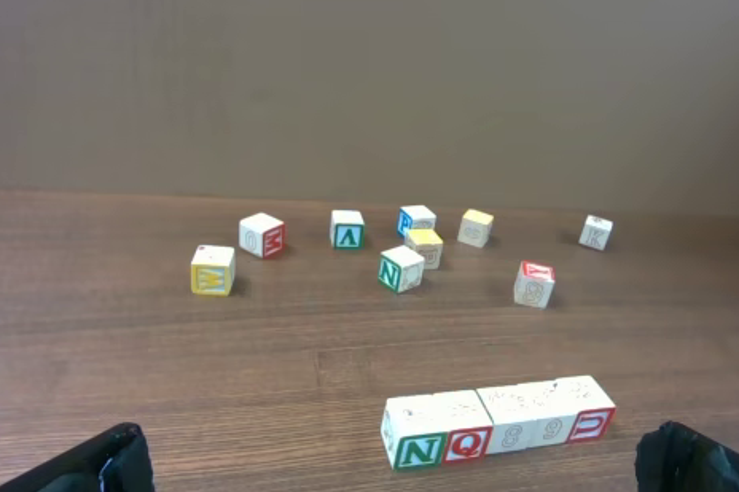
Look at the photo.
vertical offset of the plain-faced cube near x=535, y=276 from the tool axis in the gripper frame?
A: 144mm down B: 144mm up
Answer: A
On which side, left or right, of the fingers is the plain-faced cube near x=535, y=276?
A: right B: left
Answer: A
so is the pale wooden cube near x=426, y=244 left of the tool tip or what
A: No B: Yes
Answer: A
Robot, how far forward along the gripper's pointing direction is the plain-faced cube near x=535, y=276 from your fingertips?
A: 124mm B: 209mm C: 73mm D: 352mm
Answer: D
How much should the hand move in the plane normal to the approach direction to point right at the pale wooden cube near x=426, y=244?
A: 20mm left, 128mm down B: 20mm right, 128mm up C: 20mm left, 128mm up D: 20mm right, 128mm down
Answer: D
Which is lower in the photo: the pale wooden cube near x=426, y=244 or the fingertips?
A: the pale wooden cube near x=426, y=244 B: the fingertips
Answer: B
